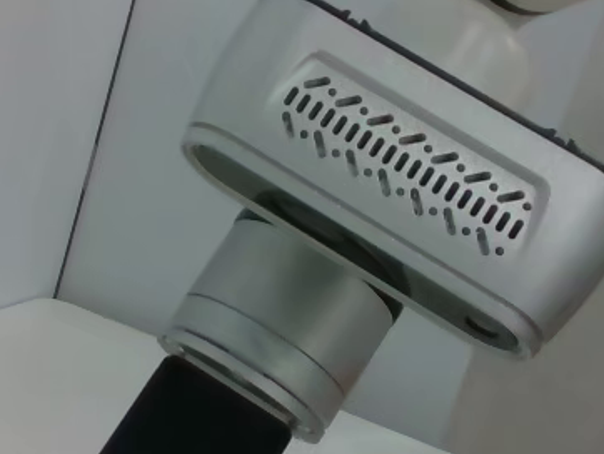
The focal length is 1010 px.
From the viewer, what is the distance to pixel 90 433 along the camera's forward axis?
26.29 inches

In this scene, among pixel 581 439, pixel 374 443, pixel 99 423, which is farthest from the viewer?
pixel 581 439

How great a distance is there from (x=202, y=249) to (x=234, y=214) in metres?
0.04

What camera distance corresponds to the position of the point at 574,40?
84.3 cm

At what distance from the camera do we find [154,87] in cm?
90.6

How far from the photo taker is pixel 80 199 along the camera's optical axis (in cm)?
92.7

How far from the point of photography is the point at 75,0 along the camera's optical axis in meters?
0.80

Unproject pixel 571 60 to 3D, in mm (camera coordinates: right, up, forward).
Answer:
(216, 133, 846)

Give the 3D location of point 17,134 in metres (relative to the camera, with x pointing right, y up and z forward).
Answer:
(-0.218, 0.071, 0.777)

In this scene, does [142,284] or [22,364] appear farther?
[142,284]

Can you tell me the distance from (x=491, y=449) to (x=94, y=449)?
4.200ft

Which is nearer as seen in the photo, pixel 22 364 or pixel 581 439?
pixel 22 364

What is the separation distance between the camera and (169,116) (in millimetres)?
906

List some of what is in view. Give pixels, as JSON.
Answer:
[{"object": "silver round collar", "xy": [272, 339]}]

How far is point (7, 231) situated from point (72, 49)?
15.5 centimetres

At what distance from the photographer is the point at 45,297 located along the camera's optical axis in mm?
923

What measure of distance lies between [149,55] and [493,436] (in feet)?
3.74

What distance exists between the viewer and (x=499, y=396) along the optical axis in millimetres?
1790
